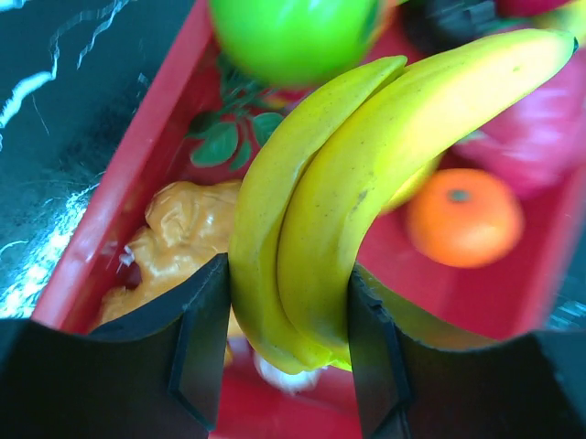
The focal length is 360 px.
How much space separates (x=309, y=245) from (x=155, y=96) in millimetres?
114

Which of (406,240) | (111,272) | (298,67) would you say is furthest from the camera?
(406,240)

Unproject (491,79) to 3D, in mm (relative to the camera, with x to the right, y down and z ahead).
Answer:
(63, -46, 113)

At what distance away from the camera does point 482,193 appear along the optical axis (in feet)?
0.86

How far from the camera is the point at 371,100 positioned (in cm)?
11.9

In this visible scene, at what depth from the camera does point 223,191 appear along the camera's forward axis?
231 millimetres

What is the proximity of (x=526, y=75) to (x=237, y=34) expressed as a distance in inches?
4.49

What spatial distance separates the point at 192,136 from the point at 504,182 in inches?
9.22

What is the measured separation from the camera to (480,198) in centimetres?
26.1

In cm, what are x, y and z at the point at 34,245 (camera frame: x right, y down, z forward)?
(-16.3, 1.4, 22.2)

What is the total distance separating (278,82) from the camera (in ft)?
0.58

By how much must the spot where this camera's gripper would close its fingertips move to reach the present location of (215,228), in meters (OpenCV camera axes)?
(-0.048, -0.016, 0.079)

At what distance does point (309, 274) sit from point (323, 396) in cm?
21.1

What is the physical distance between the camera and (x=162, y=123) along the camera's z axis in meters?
0.17

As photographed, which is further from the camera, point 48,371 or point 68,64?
point 68,64

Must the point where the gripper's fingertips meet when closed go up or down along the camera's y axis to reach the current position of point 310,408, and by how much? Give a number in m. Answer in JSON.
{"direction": "down", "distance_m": 0.124}

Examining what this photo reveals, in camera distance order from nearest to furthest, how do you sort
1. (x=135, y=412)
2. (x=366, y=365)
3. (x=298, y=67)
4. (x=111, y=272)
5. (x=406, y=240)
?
1. (x=135, y=412)
2. (x=366, y=365)
3. (x=298, y=67)
4. (x=111, y=272)
5. (x=406, y=240)

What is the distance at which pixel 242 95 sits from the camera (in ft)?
0.80

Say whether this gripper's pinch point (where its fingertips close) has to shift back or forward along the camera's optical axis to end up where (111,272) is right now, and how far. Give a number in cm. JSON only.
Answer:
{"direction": "forward", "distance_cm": 6.4}

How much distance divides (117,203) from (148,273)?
0.07m

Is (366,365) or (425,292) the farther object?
(425,292)

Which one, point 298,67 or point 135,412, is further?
point 298,67

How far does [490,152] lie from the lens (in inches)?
10.28

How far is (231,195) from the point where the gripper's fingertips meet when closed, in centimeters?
9.8

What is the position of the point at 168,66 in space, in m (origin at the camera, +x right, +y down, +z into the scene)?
(-0.061, -0.077, 0.173)

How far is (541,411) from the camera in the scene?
37mm

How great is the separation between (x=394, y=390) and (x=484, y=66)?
0.10 meters
